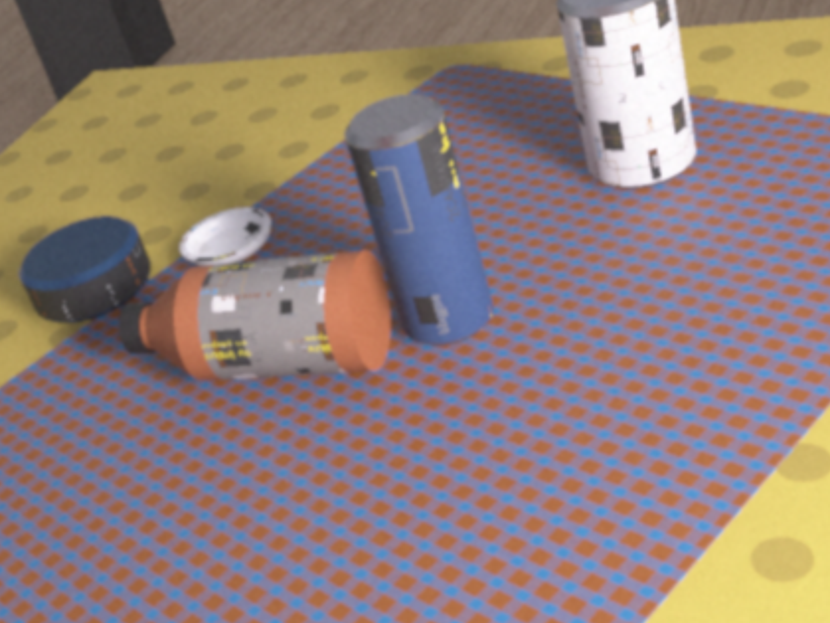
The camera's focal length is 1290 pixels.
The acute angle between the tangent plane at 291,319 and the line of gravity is 33°.
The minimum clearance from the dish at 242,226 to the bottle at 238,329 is 3 inches.
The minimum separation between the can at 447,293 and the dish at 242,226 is 6 inches.
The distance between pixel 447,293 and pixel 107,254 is 10 inches.
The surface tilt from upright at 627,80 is 0°.
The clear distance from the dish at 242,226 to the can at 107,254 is 1 inch.
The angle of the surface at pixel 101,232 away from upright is 90°.
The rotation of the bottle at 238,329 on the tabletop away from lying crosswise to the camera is 11°.
